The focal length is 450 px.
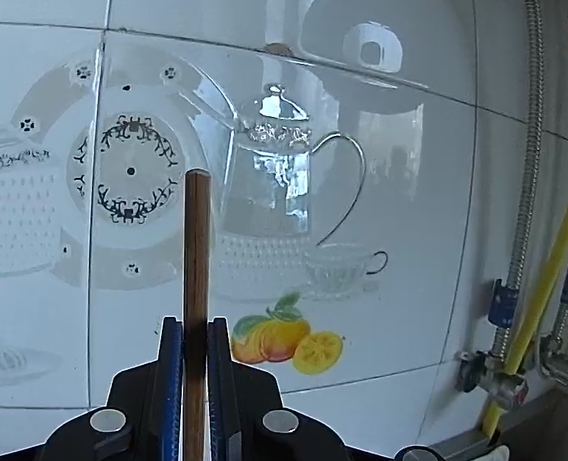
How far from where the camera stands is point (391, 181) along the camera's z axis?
0.36 meters

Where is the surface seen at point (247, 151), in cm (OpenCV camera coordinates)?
(-2.4, -5.3, 29.7)

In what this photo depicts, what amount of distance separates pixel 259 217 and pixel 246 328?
8.0 centimetres

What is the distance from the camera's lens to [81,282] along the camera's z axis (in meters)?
0.26

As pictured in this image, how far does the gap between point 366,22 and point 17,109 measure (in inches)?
10.25

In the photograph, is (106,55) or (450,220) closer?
(106,55)

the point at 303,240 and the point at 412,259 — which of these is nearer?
the point at 303,240

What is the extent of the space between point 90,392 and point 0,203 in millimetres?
141

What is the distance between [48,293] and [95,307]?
0.03 m

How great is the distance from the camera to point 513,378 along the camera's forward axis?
40.5 cm

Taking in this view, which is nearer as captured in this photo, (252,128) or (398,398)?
(252,128)

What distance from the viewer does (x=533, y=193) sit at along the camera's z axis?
1.273ft

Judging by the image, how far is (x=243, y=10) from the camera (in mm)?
279

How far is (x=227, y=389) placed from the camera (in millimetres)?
91

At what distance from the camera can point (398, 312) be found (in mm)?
388

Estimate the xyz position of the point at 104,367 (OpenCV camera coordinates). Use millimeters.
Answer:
(-117, 93, 275)

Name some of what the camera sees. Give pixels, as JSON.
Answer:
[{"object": "brown wooden chopstick", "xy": [196, 255]}]

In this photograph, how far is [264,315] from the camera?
32.4 centimetres
